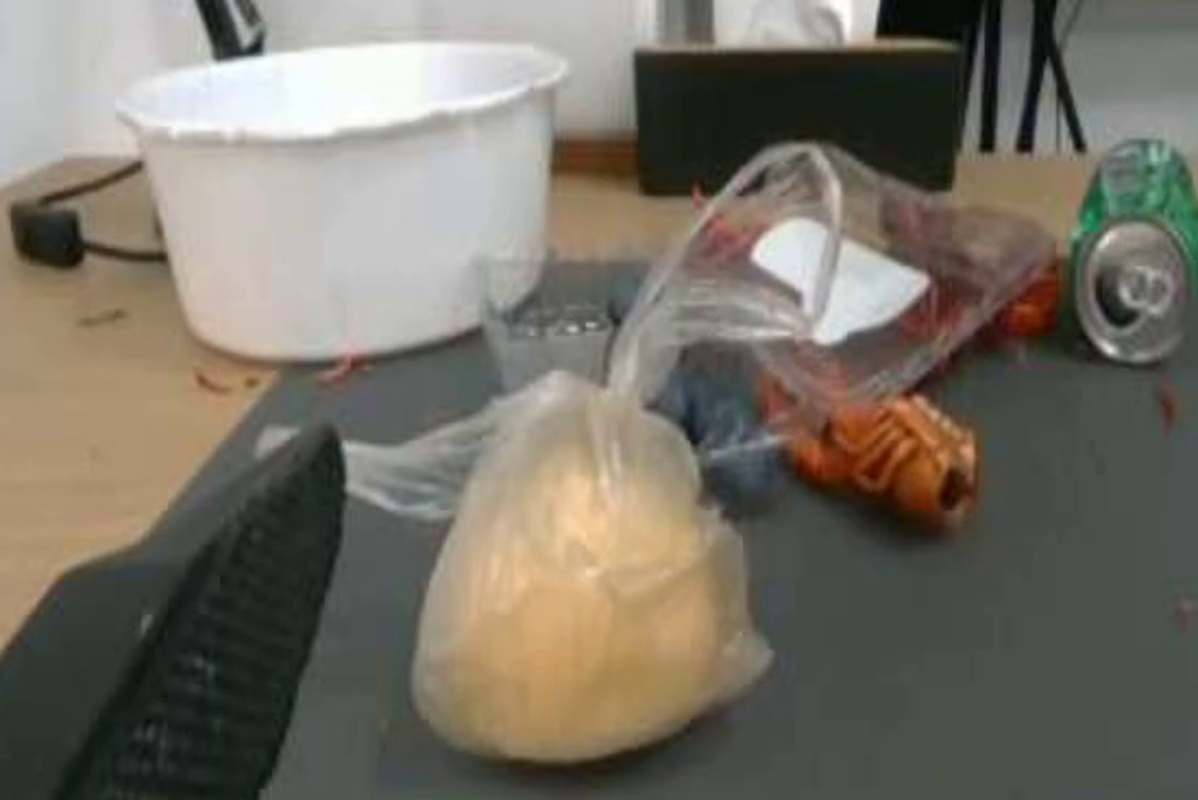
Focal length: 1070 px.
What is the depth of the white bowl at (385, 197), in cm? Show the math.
True size ~ 18.2 cm
Endpoints: (163, 218), (547, 183)
Size in the image = sqrt((547 - 163)**2 + (218 - 183)**2) = 386 px
Depth = focal length * true size / size in the image = 1070 * 18.2 / 386 = 50.5 cm
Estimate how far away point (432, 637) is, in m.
0.266
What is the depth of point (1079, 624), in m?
0.331
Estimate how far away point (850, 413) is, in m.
0.391
